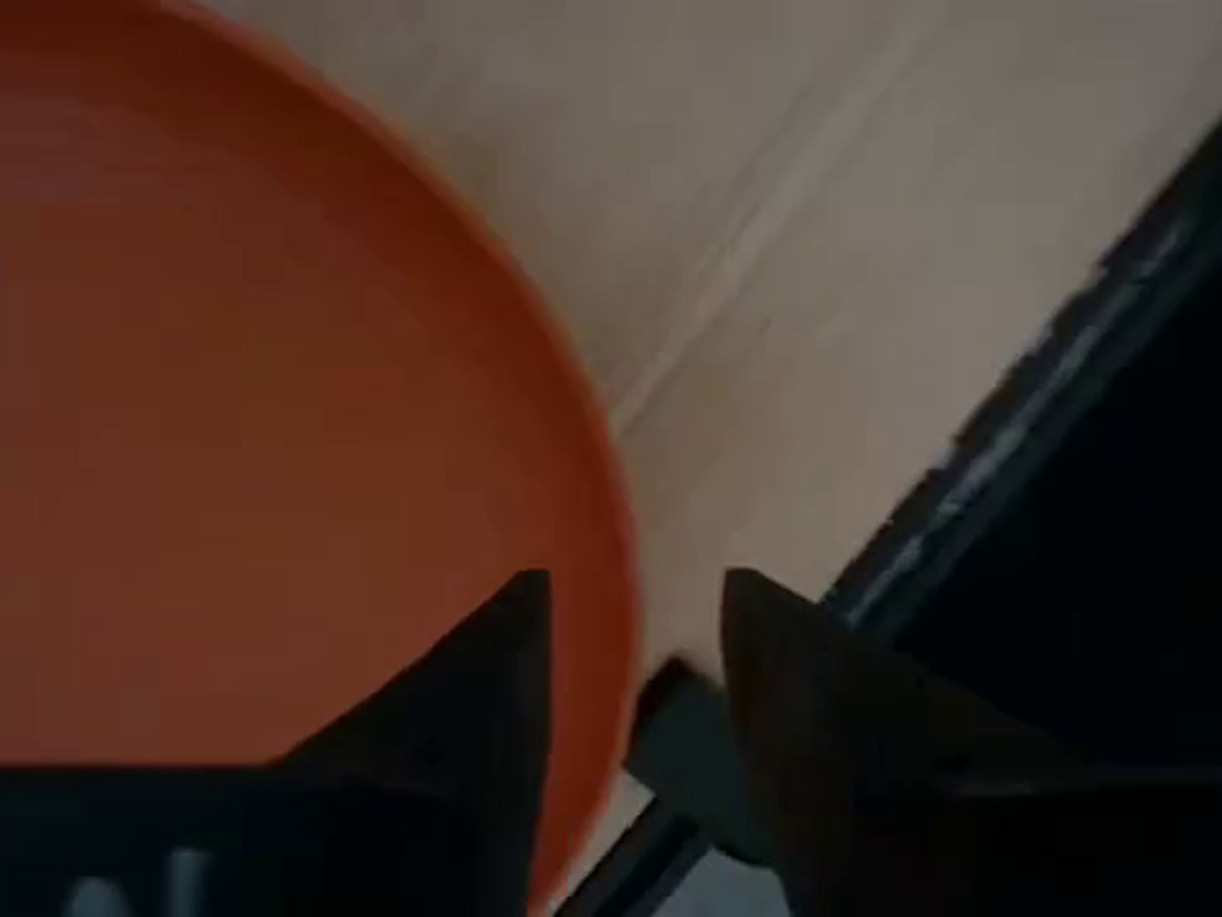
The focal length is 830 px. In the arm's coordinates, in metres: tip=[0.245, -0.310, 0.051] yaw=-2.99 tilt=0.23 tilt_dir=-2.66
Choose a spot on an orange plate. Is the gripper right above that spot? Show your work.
Orange plate: pixel (136, 383)
Going straight down, the gripper lands at: (587, 521)
Gap right in the image ≈ -0.073 m
Gap up in the image ≈ 0.025 m
Image right, in the arm's axes = (cos(yaw), sin(yaw)) = (cos(-2.99), sin(-2.99)) = (-0.989, -0.151)
Image up, in the arm's axes = (-sin(yaw), cos(yaw)) = (0.151, -0.989)
Move = gap right × image right + gap up × image up = -0.073 × (-0.989, -0.151) + 0.025 × (0.151, -0.989) = (0.076, -0.014) m
Target = tip + move = (0.245, -0.310) + (0.076, -0.014) = (0.321, -0.324) m
Length of the move = √(0.076² + (-0.014)²) = 0.077 m
Lined up (within 0.02 m)? 0.077 ≥ 0.02, so no
